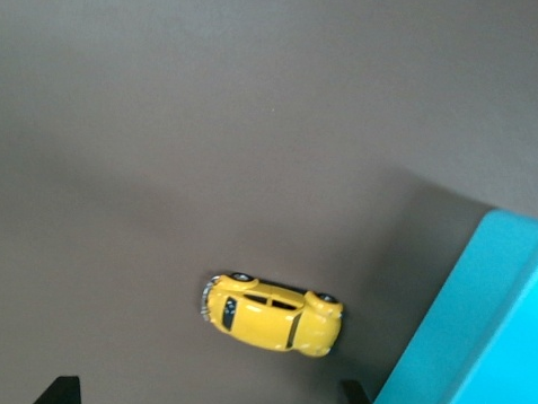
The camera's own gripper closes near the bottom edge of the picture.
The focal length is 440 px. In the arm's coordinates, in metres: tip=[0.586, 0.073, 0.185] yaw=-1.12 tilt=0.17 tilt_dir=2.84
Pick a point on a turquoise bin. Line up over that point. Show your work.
Turquoise bin: pixel (510, 353)
Going straight down, the gripper lands at: (253, 248)
Offset right in the image ~ 0.205 m
Offset up in the image ~ -0.084 m
Image right, in the arm's axes = (cos(yaw), sin(yaw)) = (cos(-1.12), sin(-1.12)) = (0.436, -0.900)
Image up, in the arm's axes = (-sin(yaw), cos(yaw)) = (0.900, 0.436)
Move = offset right * image right + offset up * image up = 0.205 * (0.436, -0.900) + (-0.084) * (0.900, 0.436) = (0.014, -0.221) m
New position = tip + move = (0.586, 0.073) + (0.014, -0.221) = (0.600, -0.148) m
Length of the move = sqrt(0.014**2 + (-0.221)**2) = 0.221 m
Already lined up (within 0.02 m)? 0.221 >= 0.02, so no
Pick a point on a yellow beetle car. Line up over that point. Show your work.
Yellow beetle car: pixel (274, 318)
Going straight down, the gripper lands at: (253, 248)
Offset right in the image ~ 0.018 m
Offset up in the image ~ -0.043 m
Image right, in the arm's axes = (cos(yaw), sin(yaw)) = (cos(-1.12), sin(-1.12)) = (0.436, -0.900)
Image up, in the arm's axes = (-sin(yaw), cos(yaw)) = (0.900, 0.436)
Move = offset right * image right + offset up * image up = 0.018 * (0.436, -0.900) + (-0.043) * (0.900, 0.436) = (-0.031, -0.035) m
New position = tip + move = (0.586, 0.073) + (-0.031, -0.035) = (0.555, 0.038) m
Length of the move = sqrt((-0.031)**2 + (-0.035)**2) = 0.047 m
Already lined up (within 0.02 m)? 0.047 >= 0.02, so no
